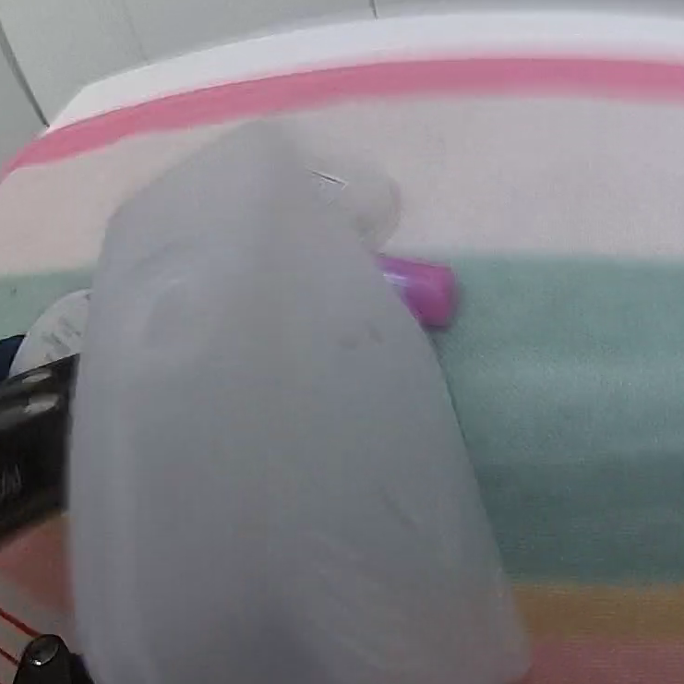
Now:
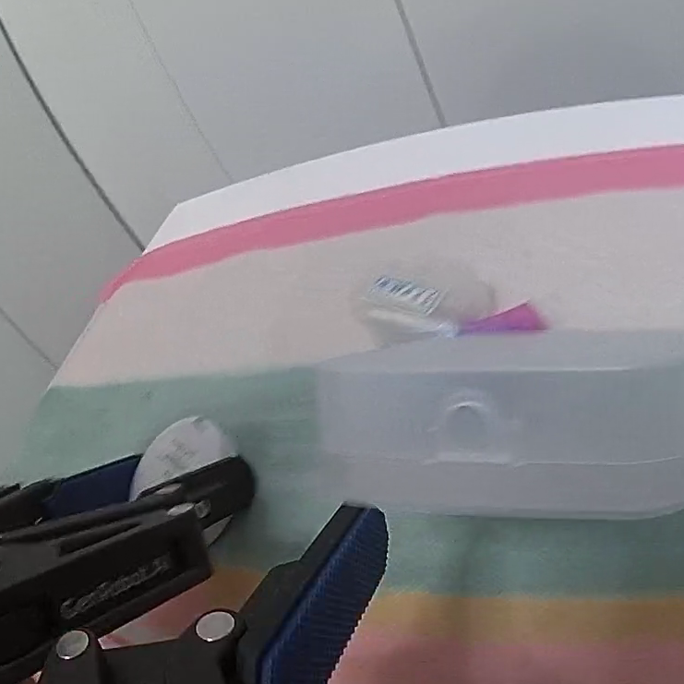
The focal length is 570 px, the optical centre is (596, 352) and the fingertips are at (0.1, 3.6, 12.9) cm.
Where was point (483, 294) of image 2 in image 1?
[387, 194]
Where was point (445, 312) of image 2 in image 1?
[342, 210]
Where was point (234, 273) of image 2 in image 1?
[124, 156]
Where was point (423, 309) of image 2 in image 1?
[319, 204]
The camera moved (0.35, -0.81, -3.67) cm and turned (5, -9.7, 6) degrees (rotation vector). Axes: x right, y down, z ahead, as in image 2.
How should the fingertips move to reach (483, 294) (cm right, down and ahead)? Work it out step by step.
Match in image 1: (387, 194)
Lens distortion: too large to triangulate
Depth: about 21.0 cm
Right of the camera = (x - centre x) * depth / focal length = (483 - 596) * 21.0 / 570 = -4.2 cm
Down from the camera = (y - centre y) * depth / focal length = (294 - 352) * 21.0 / 570 = -2.1 cm
Offset = (right, down, depth) - fingertips = (-4.2, -2.1, 21.0) - (0.1, 3.6, 12.9) = (-4.3, -5.7, 8.1) cm
Would closing now pinch that exact spot? no
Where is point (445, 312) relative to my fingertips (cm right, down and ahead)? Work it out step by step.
Match in image 1: (342, 210)
Lens distortion: too large to triangulate
Depth: about 20.8 cm
Right of the camera = (x - centre x) * depth / focal length = (445 - 596) * 20.8 / 570 = -5.5 cm
Down from the camera = (y - centre y) * depth / focal length = (312 - 352) * 20.8 / 570 = -1.5 cm
Offset = (right, down, depth) - fingertips = (-5.5, -1.5, 20.8) - (0.1, 3.6, 12.9) = (-5.6, -5.1, 7.9) cm
Would closing now pinch that exact spot? no
